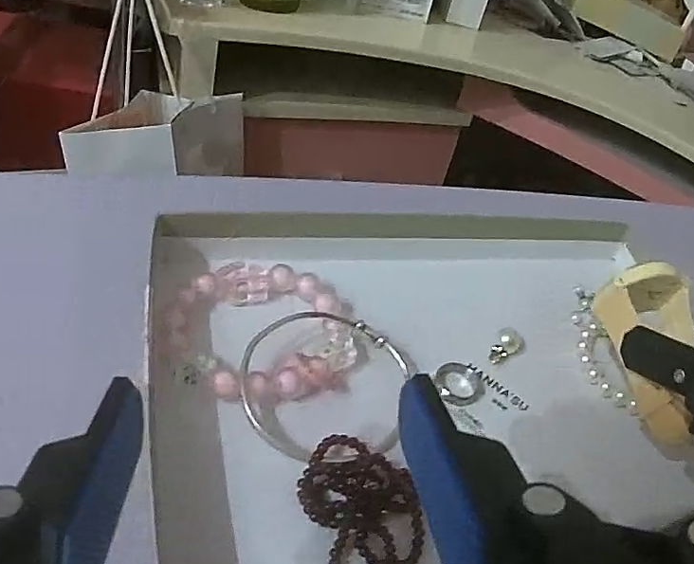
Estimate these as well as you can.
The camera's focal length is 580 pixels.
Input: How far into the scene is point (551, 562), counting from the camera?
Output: Roughly 2.7 inches
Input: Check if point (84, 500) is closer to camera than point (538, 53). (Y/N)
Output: Y
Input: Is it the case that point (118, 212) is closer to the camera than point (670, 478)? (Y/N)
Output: N
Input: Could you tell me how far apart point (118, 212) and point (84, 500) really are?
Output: Roughly 9.8 inches
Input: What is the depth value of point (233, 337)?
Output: Roughly 9.9 inches
